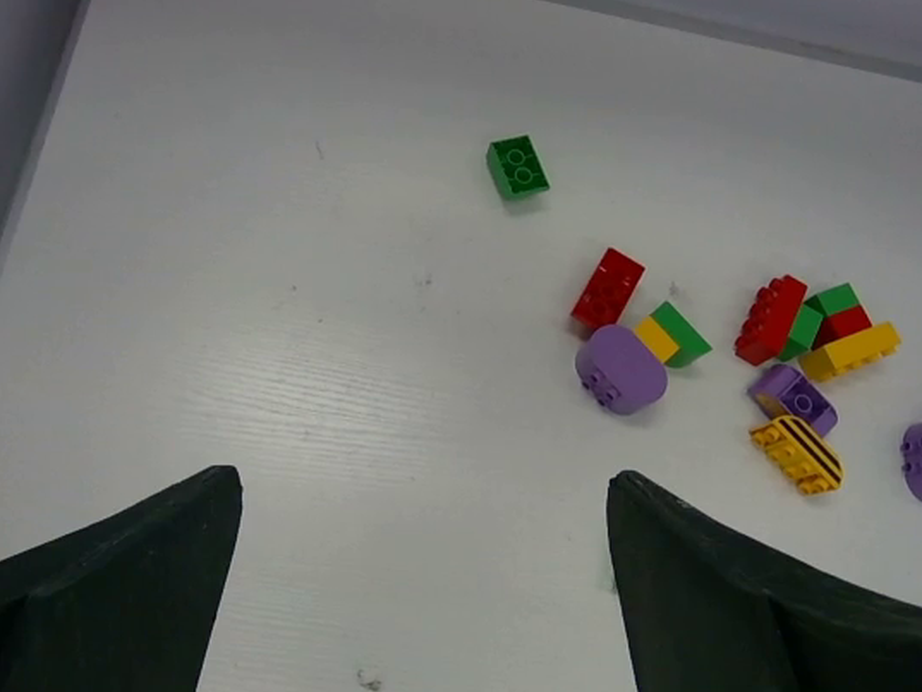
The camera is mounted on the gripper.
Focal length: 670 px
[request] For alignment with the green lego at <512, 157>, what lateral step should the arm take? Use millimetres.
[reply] Close to 55 millimetres to the right.
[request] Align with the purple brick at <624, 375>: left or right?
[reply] Right.
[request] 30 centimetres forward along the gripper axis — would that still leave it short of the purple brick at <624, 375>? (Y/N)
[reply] N
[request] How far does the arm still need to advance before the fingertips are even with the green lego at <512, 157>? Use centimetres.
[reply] 38.1 centimetres in the pointing direction.
